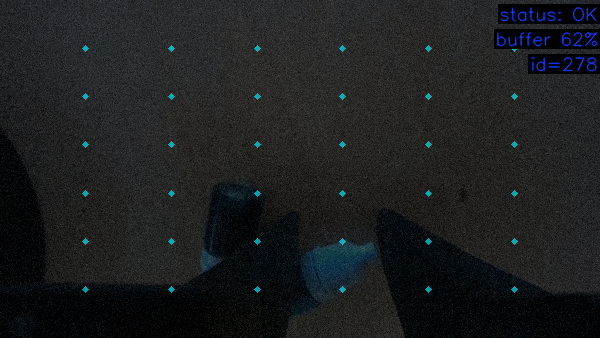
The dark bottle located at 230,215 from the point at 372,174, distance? 5.2 centimetres.
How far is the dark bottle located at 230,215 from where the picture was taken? 10.1 centimetres.
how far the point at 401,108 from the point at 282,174 4.9 centimetres.
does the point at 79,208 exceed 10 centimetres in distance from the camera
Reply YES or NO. YES.
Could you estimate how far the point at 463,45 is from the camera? 9.9 centimetres.
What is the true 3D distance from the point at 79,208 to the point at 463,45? 16.7 centimetres.
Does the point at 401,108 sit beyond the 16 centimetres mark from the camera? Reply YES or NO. NO.
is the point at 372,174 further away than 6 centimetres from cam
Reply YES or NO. YES.
